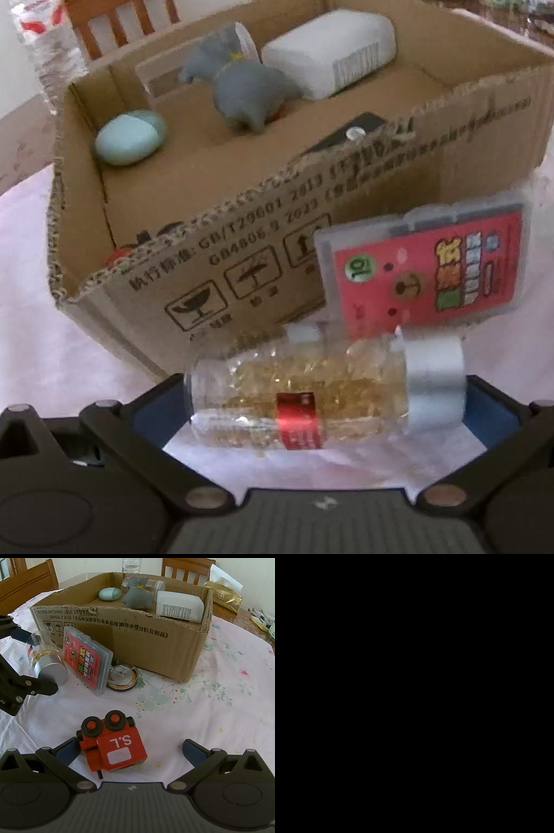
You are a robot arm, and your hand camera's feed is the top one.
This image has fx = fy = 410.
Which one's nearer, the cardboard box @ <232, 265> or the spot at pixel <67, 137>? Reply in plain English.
The nearer one is the cardboard box @ <232, 265>.
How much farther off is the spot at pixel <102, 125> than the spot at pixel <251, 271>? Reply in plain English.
Approximately 15.4 centimeters.
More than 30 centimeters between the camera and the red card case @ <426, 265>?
No.
